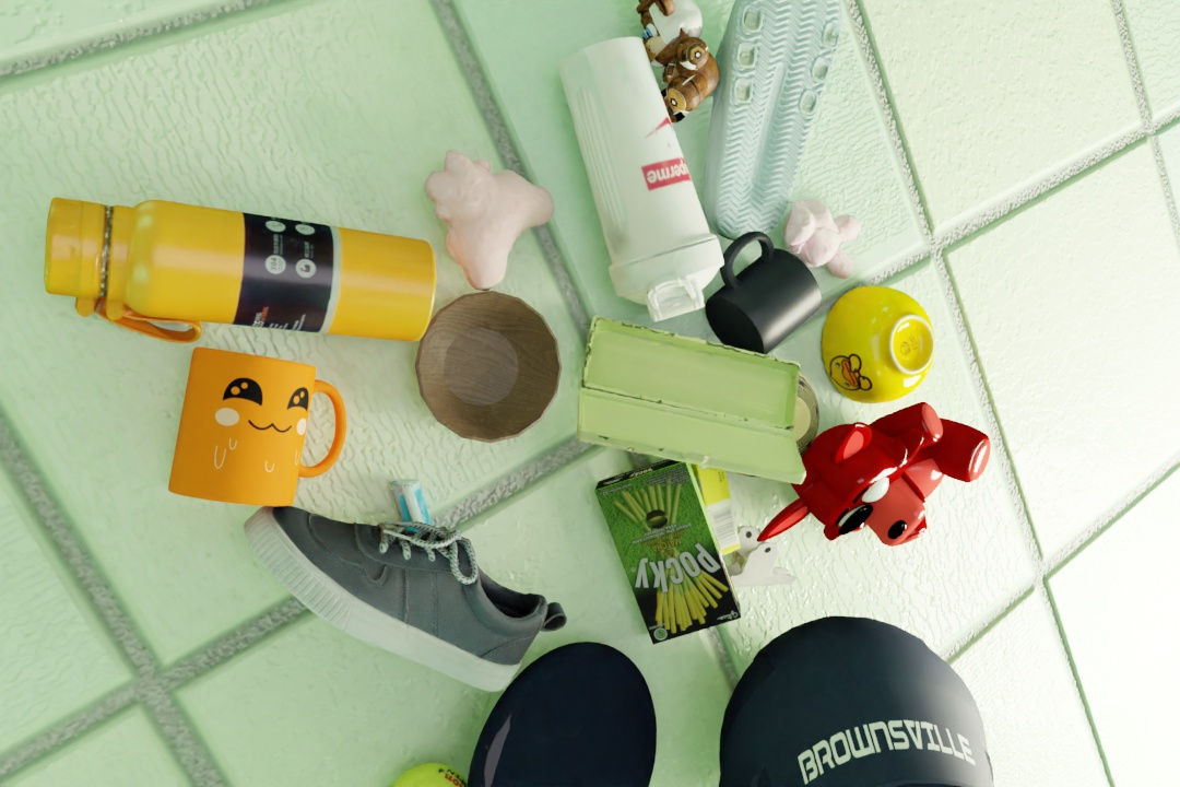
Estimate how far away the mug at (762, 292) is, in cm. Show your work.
Edges: (717, 336), (797, 256)
Real span across the view ~ 10.0 cm
Apparent span = sqrt((797 - 717)**2 + (336 - 256)**2) = 113 px
Focal length ~ 1000 px
Distance from the camera = focal length * real span / apparent span = 1000 * 10.0 / 113 = 88.5 cm
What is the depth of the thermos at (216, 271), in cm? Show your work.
Edges: (46, 253), (433, 308)
Real span across the view ~ 26.4 cm
Apparent span = sqrt((433 - 46)**2 + (308 - 253)**2) = 391 px
Distance from the camera = focal length * real span / apparent span = 1000 * 26.4 / 391 = 67.5 cm
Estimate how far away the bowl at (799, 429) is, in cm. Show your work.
Edges: (805, 376), (753, 476)
Real span across the view ~ 10.3 cm
Apparent span = sqrt((805 - 753)**2 + (476 - 376)**2) = 113 px
Distance from the camera = focal length * real span / apparent span = 1000 * 10.3 / 113 = 91.2 cm
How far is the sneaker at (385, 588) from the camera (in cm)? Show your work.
Edges: (246, 521), (534, 639)
Real span across the view ~ 22.5 cm
Apparent span = sqrt((534 - 246)**2 + (639 - 521)**2) = 311 px
Distance from the camera = focal length * real span / apparent span = 1000 * 22.5 / 311 = 72.3 cm
